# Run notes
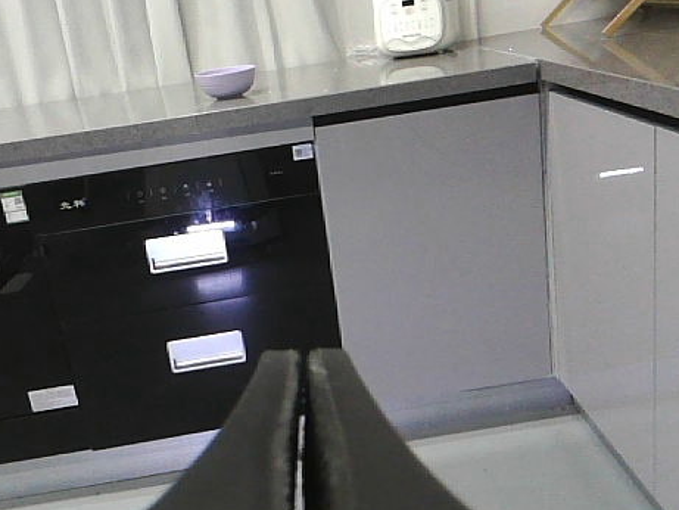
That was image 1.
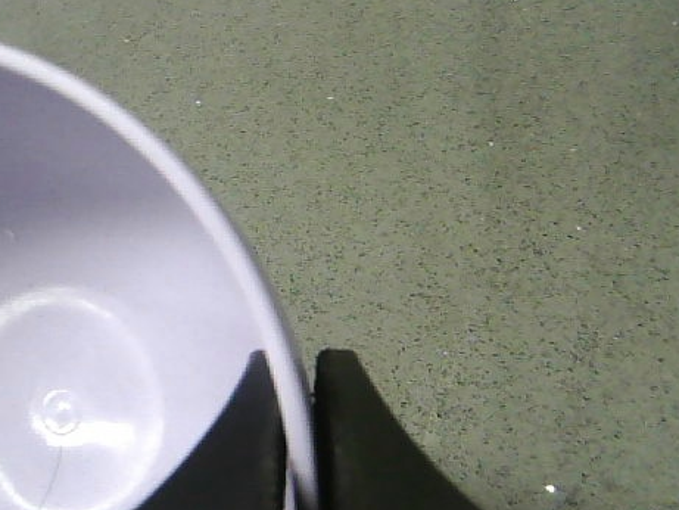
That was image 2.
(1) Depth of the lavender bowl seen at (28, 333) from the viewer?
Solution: Around 17 cm.
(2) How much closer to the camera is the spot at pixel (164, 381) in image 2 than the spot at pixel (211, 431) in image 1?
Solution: 150 cm.
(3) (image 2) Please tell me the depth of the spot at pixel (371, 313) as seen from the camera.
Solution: Around 49 cm.
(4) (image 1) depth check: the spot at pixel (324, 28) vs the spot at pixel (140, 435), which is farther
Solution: The spot at pixel (324, 28).
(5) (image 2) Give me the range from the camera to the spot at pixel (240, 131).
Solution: Around 63 cm.
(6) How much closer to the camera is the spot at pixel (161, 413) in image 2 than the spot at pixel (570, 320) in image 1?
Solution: 138 cm.
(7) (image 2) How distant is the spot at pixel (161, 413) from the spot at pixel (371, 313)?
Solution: Around 34 cm.
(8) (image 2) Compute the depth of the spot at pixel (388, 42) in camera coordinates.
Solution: Around 67 cm.
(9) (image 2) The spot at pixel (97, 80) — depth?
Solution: Around 71 cm.
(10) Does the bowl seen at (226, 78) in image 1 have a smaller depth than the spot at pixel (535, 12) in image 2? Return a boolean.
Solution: False
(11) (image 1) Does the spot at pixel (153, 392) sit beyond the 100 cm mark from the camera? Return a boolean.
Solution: True
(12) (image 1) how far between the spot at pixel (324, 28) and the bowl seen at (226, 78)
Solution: Around 58 cm.
